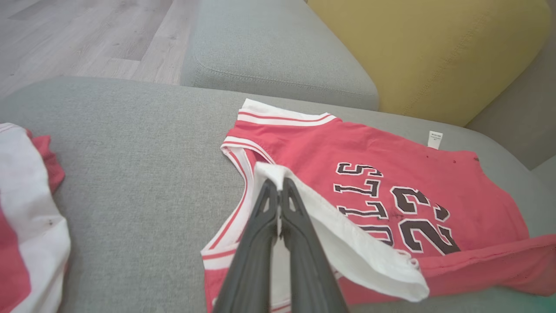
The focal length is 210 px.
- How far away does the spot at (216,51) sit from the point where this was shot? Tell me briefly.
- It's 514mm away.
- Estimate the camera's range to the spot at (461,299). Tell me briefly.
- The spot at (461,299) sits about 222mm away.
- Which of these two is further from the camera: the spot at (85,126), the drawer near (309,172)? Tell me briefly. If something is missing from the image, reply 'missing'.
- missing
